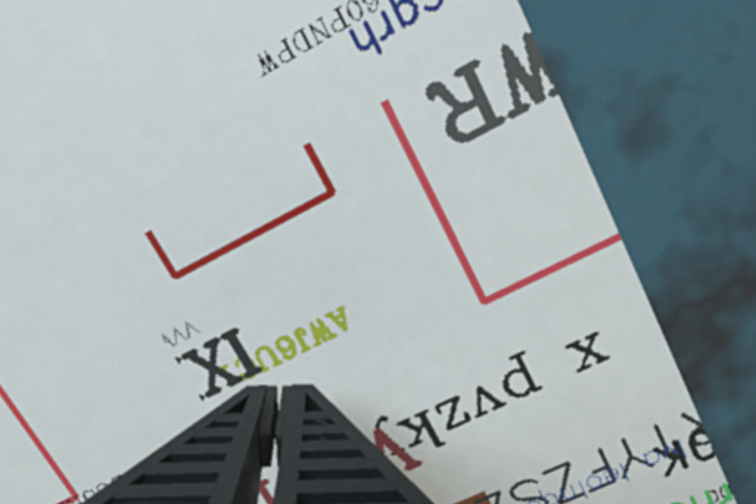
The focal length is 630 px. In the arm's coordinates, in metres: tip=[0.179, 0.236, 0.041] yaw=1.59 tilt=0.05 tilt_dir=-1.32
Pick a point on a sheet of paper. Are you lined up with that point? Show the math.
Sheet of paper: at (248, 227)
Going straight down, the gripper lands at: (289, 361)
Gap right in the image ≈ -0.007 m
Gap up in the image ≈ 0.033 m
Image right, in the arm's axes = (cos(yaw), sin(yaw)) = (cos(1.59), sin(1.59)) = (-0.019, 1.000)
Image up, in the arm's axes = (-sin(yaw), cos(yaw)) = (-1.000, -0.019)
Move = gap right × image right + gap up × image up = -0.007 × (-0.019, 1.000) + 0.033 × (-1.000, -0.019) = (-0.033, -0.008) m
Target = tip + move = (0.179, 0.236) + (-0.033, -0.008) = (0.146, 0.228) m
Length of the move = √((-0.033)² + (-0.008)²) = 0.034 m
Lined up (within 0.02 m)? 0.034 ≥ 0.02, so no
